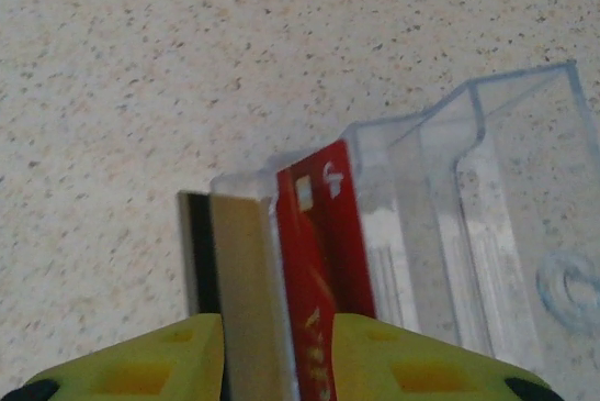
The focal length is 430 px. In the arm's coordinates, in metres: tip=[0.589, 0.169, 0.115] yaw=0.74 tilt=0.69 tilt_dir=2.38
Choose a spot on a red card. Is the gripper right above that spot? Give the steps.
Red card: at (318, 236)
Spot straight below the gripper: (285, 311)
Offset right in the image ≈ 0.011 m
Offset up in the image ≈ 0.025 m
Image right, in the arm's axes = (cos(yaw), sin(yaw)) = (cos(0.74), sin(0.74)) = (0.738, 0.674)
Image up, in the arm's axes = (-sin(yaw), cos(yaw)) = (-0.674, 0.738)
Move = offset right × image right + offset up × image up = 0.011 × (0.738, 0.674) + 0.025 × (-0.674, 0.738) = (-0.009, 0.026) m
Goal = tip + move = (0.589, 0.169) + (-0.009, 0.026) = (0.580, 0.195) m
Length of the move = √((-0.009)² + 0.026²) = 0.028 m
Lined up (within 0.02 m)? 0.028 ≥ 0.02, so no
